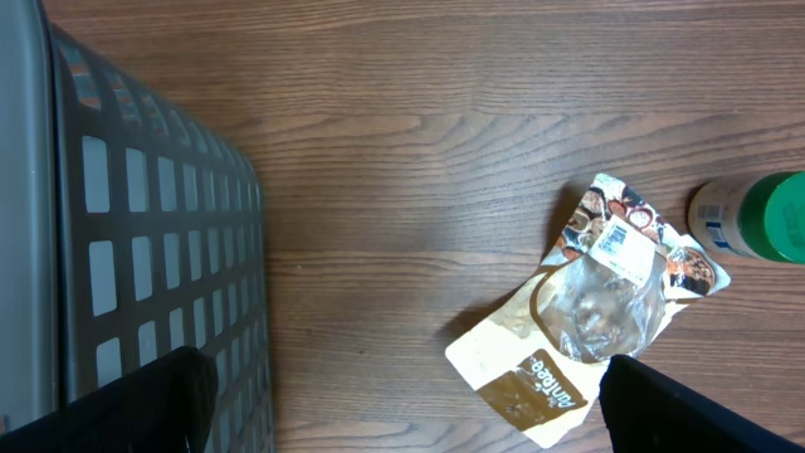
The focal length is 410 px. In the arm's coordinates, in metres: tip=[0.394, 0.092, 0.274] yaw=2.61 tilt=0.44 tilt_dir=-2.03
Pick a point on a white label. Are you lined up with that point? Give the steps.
White label: pixel (621, 249)
Going straight down, the gripper lands at: (413, 259)
Error right in the image ≈ 0.164 m
Error up in the image ≈ 0.015 m
Image right, in the arm's axes = (cos(yaw), sin(yaw)) = (cos(2.61), sin(2.61)) = (-0.862, 0.507)
Image up, in the arm's axes = (-sin(yaw), cos(yaw)) = (-0.507, -0.862)
Move = error right × image right + error up × image up = 0.164 × (-0.862, 0.507) + 0.015 × (-0.507, -0.862) = (-0.149, 0.070) m
New position = tip + move = (0.394, 0.092) + (-0.149, 0.070) = (0.245, 0.162) m
Length of the move = √((-0.149)² + 0.070²) = 0.165 m
Lined up (within 0.02 m)? 0.165 ≥ 0.02, so no
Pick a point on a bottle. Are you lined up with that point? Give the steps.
Bottle: pixel (747, 206)
Going straight down, the gripper lands at: (413, 259)
Error right in the image ≈ 0.242 m
Error up in the image ≈ 0.048 m
Image right, in the arm's axes = (cos(yaw), sin(yaw)) = (cos(2.61), sin(2.61)) = (-0.862, 0.507)
Image up, in the arm's axes = (-sin(yaw), cos(yaw)) = (-0.507, -0.862)
Move = error right × image right + error up × image up = 0.242 × (-0.862, 0.507) + 0.048 × (-0.507, -0.862) = (-0.233, 0.081) m
New position = tip + move = (0.394, 0.092) + (-0.233, 0.081) = (0.161, 0.173) m
Length of the move = √((-0.233)² + 0.081²) = 0.247 m
Lined up (within 0.02 m)? 0.247 ≥ 0.02, so no
